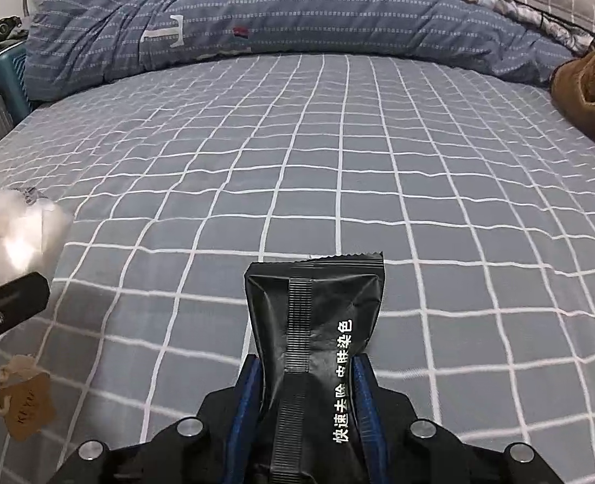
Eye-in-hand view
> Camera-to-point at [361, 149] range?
About 324 mm.
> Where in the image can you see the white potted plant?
Can't see any white potted plant.
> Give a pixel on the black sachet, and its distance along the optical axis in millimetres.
[313, 342], 122 mm
